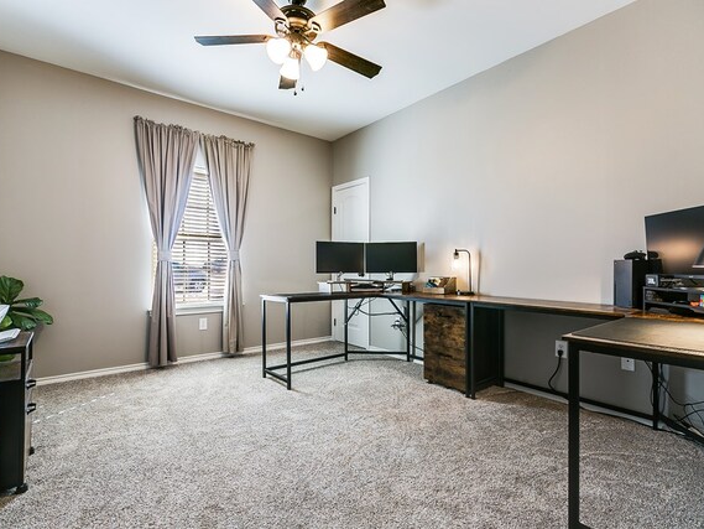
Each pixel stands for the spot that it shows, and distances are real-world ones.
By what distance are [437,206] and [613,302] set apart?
1.77 meters

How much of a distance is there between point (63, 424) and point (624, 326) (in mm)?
3294

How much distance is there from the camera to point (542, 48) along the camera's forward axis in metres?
3.01

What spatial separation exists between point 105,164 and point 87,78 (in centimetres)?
79

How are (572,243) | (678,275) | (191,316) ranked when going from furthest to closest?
(191,316) > (572,243) > (678,275)

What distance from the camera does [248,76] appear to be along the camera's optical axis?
3395 millimetres

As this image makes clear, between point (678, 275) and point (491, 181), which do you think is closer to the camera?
point (678, 275)

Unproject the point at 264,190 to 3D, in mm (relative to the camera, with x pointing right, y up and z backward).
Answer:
(-1105, 927, -4533)

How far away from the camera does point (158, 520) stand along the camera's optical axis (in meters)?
1.46

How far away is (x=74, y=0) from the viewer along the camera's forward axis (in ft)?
7.86

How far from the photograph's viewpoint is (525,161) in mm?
3150

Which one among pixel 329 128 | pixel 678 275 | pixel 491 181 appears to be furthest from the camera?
pixel 329 128

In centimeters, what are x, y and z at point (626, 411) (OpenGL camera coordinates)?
(186, -100, -256)

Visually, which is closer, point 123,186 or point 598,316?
point 598,316

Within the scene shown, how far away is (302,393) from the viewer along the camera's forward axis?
9.80 ft

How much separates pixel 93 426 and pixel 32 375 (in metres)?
1.28

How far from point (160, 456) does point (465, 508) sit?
159 cm

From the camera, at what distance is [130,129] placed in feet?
11.8

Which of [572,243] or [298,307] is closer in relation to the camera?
[572,243]

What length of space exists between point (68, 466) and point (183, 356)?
6.85 feet

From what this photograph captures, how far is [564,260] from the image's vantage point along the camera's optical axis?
2.89 metres

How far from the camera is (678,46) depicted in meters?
2.38

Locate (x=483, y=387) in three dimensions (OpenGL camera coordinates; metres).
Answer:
(1.09, -1.02, -3.11)
